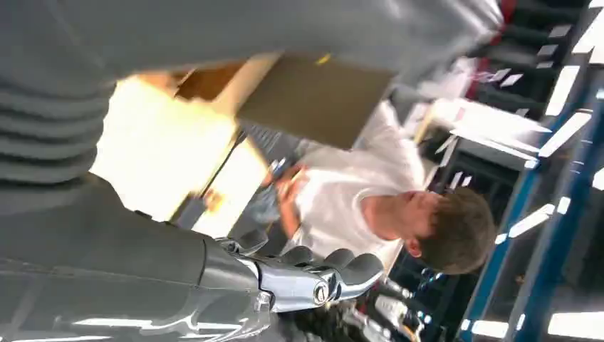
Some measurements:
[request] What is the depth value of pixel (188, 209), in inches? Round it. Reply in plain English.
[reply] The depth of pixel (188, 209) is 21 in.
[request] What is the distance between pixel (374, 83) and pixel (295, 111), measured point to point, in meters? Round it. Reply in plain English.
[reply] The real-world distance between pixel (374, 83) and pixel (295, 111) is approximately 0.12 m.
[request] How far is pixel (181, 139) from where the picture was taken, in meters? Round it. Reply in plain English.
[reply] Pixel (181, 139) has a depth from the camera of 0.48 m.
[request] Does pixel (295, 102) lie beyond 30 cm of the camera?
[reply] yes
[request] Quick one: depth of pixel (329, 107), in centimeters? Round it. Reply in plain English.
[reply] From the lens, pixel (329, 107) is about 44 cm away.
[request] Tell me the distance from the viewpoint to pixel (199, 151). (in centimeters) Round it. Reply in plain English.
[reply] Along the camera's viewing axis, pixel (199, 151) is 53 cm out.
